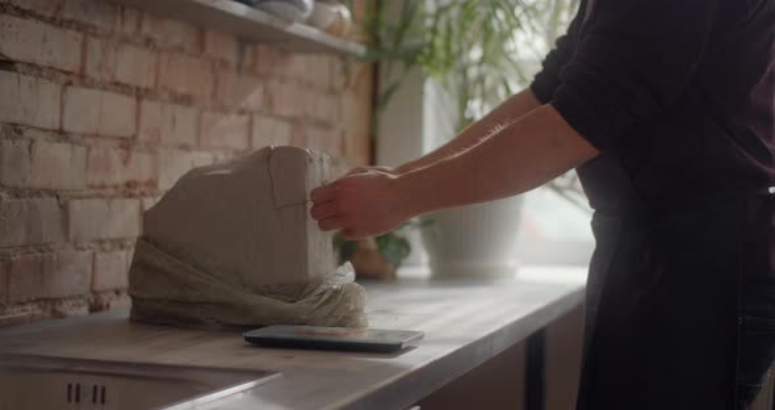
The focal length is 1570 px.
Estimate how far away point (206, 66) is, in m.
2.681
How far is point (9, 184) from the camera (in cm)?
215.8
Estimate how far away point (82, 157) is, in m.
2.317
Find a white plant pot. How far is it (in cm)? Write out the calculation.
Location: (474, 239)
Edge pixels: (427, 251), (518, 229)
Apparent size = sqrt((518 - 427)^2 + (251 - 229)^2) = 94 px
True size: about 18.1 cm
Depth = focal length * true size / apparent size = 1570 * 18.1 / 94 = 302.3 cm
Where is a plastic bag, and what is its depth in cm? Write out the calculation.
Location: (230, 301)
Edge pixels: (130, 285), (364, 306)
Apparent size = sqrt((364 - 130)^2 + (306 - 285)^2) = 235 px
True size: about 31.9 cm
Depth = focal length * true size / apparent size = 1570 * 31.9 / 235 = 213.1 cm
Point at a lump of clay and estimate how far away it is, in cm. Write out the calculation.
Location: (242, 250)
Edge pixels: (134, 255), (331, 245)
Apparent size = sqrt((331 - 134)^2 + (255 - 245)^2) = 197 px
True size: about 27.1 cm
Depth = focal length * true size / apparent size = 1570 * 27.1 / 197 = 216.0 cm
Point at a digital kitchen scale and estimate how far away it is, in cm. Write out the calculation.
Location: (334, 338)
Edge pixels: (243, 335), (419, 339)
Apparent size = sqrt((419 - 243)^2 + (339 - 335)^2) = 176 px
True size: about 21.8 cm
Depth = focal length * true size / apparent size = 1570 * 21.8 / 176 = 194.5 cm
